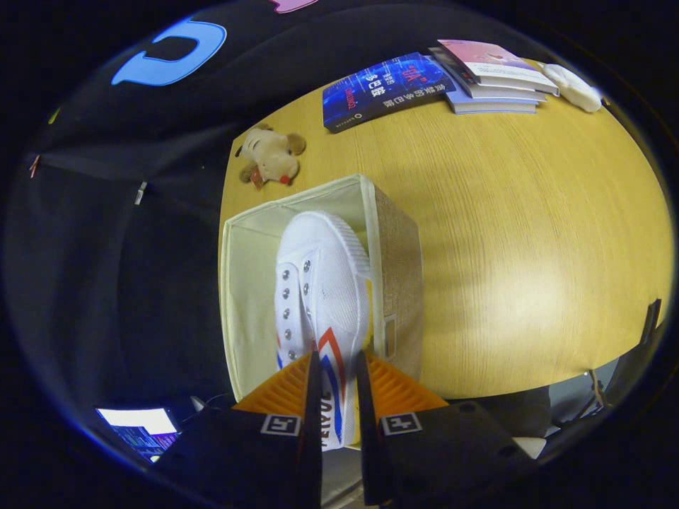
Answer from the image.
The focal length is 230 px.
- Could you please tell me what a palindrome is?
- A palindrome is a word or phrase that reads the same forwards and backwards, such as "level".
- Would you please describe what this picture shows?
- A gripper with orange and black fingers reaches toward a white sneaker in an open fabric box on a wooden table, with a plush toy and some books nearby.
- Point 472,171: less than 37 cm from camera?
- yes
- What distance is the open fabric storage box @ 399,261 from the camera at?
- around 20.1 cm
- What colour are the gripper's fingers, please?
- Orange and black
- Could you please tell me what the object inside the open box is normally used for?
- It is a shoe, which is worn to cover and protect the foot.
